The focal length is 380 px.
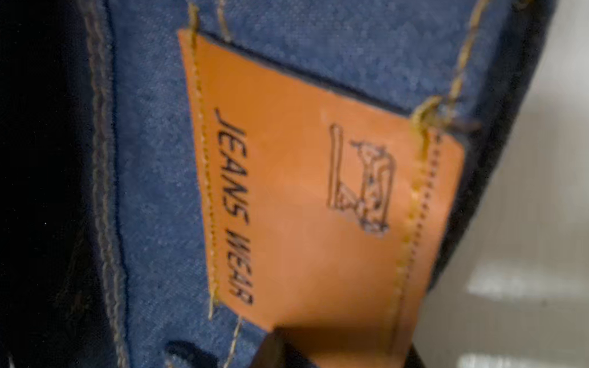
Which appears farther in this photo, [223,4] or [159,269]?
[159,269]

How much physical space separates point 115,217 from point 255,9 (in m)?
0.06

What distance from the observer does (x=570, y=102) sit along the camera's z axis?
0.227ft

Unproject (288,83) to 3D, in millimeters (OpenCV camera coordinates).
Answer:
(-1, -16, 63)

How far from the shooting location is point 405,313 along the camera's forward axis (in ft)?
0.23

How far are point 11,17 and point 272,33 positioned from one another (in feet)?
0.21

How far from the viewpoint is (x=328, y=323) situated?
3.10 inches

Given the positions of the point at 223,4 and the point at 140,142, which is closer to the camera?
the point at 223,4

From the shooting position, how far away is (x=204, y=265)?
0.298 feet

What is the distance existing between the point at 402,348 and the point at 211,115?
5.3 cm

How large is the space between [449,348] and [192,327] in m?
0.06

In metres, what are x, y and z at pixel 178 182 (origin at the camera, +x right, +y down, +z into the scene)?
(-0.024, -0.001, 0.085)

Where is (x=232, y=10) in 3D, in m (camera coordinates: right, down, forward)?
(-0.010, -0.028, 0.063)

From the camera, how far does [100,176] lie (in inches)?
3.68

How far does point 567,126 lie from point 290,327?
67 millimetres

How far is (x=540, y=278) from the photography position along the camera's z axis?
7.7 centimetres

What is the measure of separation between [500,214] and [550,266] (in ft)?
0.04

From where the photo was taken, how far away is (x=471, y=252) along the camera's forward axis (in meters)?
0.09

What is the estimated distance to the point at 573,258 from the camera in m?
0.07

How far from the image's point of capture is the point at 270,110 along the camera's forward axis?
67mm

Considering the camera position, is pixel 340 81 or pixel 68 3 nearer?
pixel 340 81
